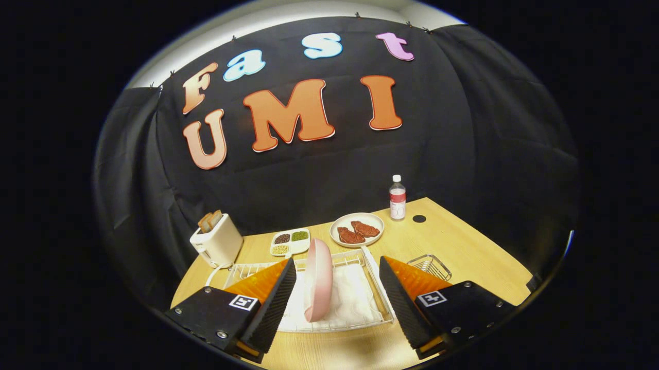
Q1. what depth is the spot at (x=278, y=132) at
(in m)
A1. 0.606 m

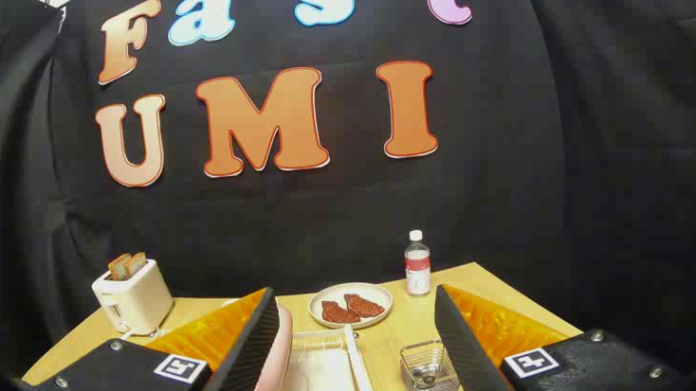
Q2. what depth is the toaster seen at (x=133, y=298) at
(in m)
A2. 0.505 m

